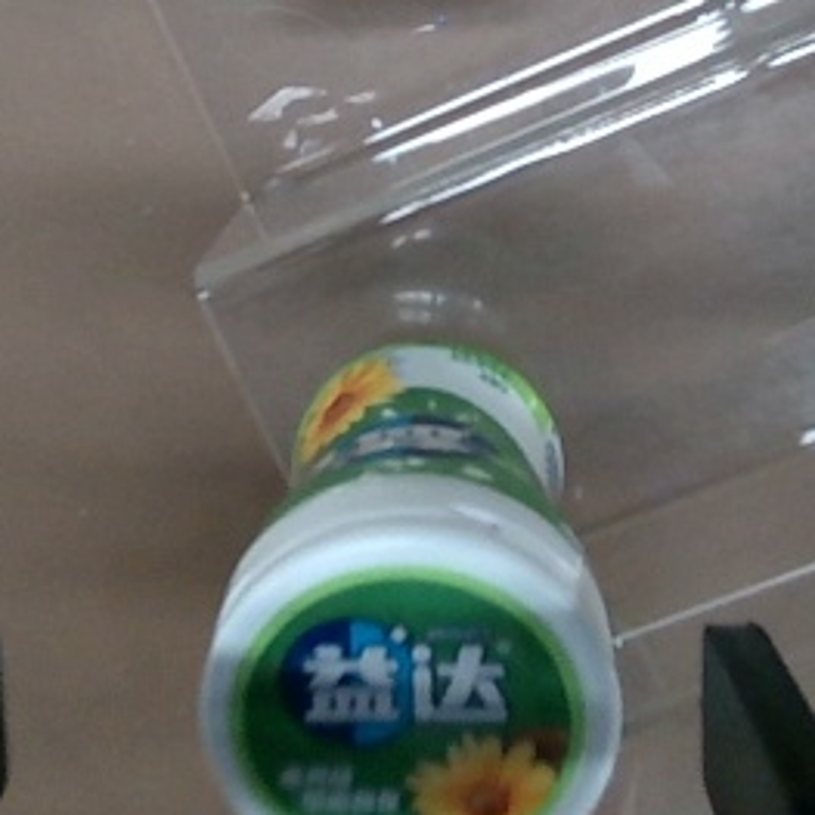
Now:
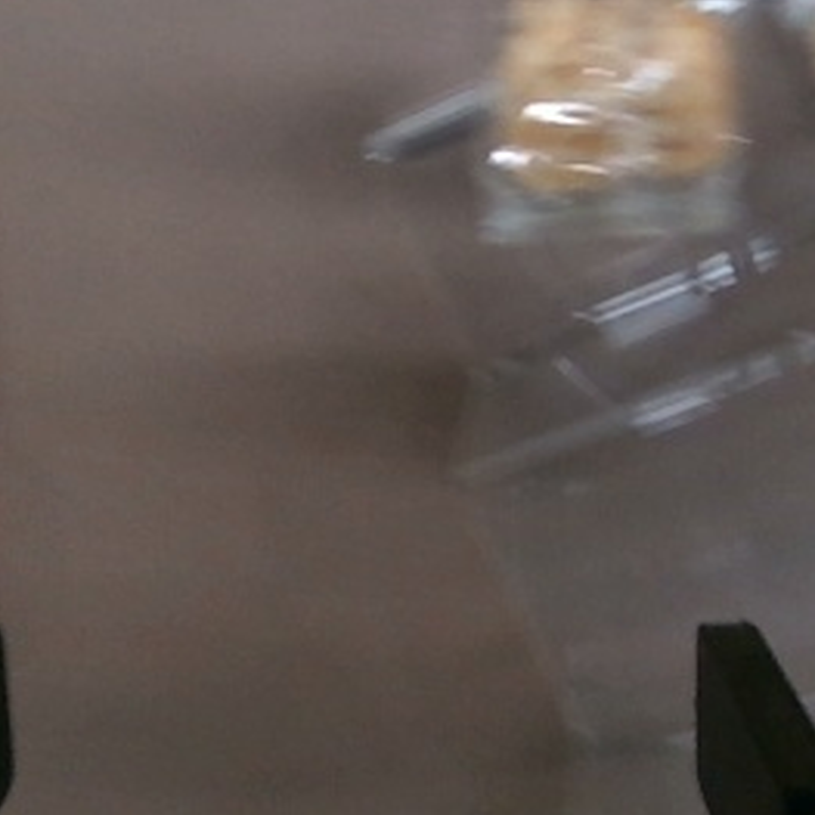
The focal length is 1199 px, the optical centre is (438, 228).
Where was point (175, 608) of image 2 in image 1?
out of view
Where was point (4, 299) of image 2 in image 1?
out of view
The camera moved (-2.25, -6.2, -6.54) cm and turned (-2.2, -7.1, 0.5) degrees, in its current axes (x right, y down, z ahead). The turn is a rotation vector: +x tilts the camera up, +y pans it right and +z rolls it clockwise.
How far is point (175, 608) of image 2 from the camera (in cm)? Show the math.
Match in image 1: out of view, so can't triangulate
Estimated depth ≈ 42.4 cm
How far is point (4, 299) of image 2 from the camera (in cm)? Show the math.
Match in image 1: out of view, so can't triangulate
Estimated depth ≈ 40.4 cm
